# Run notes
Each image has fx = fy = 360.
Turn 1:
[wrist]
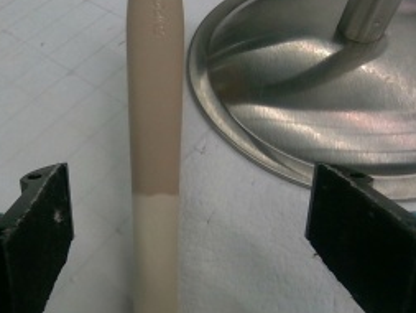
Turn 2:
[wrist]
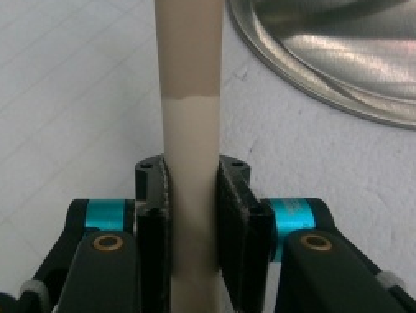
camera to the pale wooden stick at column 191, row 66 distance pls 3.1 inches.
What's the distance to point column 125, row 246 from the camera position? 2.5 inches.
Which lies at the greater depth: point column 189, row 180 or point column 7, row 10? Point column 7, row 10.
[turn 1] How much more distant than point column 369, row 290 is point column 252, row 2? 5.0 inches.
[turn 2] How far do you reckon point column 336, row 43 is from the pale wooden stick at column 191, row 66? 3.4 inches.
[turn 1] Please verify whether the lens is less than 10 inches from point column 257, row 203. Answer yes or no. Yes.
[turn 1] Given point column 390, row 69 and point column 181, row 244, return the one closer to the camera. Point column 181, row 244.
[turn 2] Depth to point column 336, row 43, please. 5.7 inches.
